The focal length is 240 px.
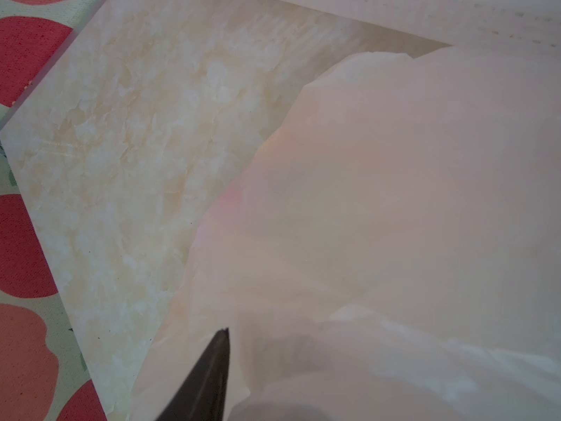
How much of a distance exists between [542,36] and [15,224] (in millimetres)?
714

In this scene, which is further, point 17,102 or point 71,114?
point 17,102

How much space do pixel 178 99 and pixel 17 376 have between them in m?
0.43

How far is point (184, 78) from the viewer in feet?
0.90

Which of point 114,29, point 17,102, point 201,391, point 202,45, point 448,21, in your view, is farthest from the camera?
point 17,102

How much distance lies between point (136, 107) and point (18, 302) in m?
0.35

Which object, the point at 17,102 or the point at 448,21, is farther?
the point at 17,102

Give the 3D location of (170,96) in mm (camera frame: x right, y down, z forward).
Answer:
(-135, -130, 281)

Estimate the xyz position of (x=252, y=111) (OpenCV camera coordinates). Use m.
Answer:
(-0.031, -0.100, 0.252)

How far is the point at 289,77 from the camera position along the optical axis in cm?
23.9

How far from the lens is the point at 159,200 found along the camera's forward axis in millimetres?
295

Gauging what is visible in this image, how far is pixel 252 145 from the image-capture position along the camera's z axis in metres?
0.26

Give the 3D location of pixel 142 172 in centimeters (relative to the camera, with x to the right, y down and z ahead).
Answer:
(-17.9, -4.6, 30.0)

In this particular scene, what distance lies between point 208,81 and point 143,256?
0.727 ft

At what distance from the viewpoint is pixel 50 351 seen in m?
0.37

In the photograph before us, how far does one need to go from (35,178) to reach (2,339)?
224 mm

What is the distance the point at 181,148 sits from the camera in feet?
0.92

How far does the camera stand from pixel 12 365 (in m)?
0.33

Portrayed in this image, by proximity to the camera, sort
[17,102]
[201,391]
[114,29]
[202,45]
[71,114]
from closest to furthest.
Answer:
[201,391] → [202,45] → [114,29] → [71,114] → [17,102]

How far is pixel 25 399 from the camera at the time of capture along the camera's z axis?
1.075ft

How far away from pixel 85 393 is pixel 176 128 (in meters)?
0.44

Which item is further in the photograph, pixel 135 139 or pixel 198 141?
pixel 135 139

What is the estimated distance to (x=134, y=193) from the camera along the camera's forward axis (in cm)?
30.6
